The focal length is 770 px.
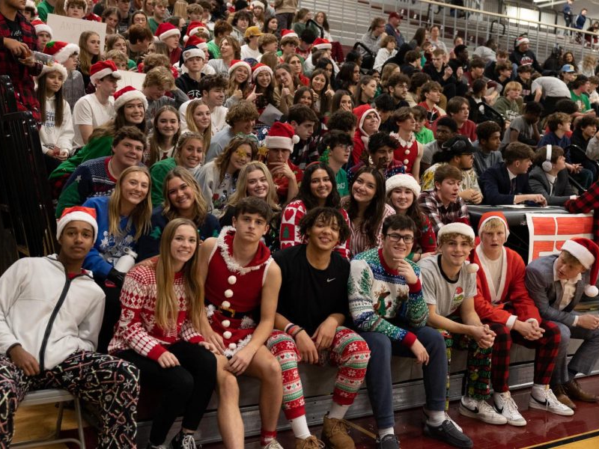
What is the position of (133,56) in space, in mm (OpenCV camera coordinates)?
(-1740, -1763, 8062)

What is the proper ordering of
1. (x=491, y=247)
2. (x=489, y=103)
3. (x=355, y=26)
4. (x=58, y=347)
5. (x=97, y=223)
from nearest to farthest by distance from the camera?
1. (x=58, y=347)
2. (x=97, y=223)
3. (x=491, y=247)
4. (x=489, y=103)
5. (x=355, y=26)

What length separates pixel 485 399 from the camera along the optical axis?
14.2ft

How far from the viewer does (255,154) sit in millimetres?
4917

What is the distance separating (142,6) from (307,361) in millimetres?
6936

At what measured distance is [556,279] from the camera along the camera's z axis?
4.73m

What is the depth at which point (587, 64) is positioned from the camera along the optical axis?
13.8m

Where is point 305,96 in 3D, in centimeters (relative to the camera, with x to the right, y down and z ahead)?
(5, -109, 655)

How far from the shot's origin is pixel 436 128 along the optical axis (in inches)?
266

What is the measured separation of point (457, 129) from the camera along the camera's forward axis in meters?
6.91

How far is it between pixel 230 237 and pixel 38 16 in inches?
207

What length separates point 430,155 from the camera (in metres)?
6.62

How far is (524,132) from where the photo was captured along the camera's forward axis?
8.22 meters

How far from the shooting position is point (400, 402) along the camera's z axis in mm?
4315

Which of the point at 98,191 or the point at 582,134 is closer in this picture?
the point at 98,191

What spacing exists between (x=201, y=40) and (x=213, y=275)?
490 cm

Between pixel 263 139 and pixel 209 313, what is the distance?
2.65 m

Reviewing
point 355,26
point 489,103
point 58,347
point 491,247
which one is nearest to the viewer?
point 58,347

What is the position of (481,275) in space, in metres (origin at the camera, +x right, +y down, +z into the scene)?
(1.09, 0.30, 4.60)

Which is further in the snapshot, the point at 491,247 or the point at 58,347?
the point at 491,247

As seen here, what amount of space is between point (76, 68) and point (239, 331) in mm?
3686

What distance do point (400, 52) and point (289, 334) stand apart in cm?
756
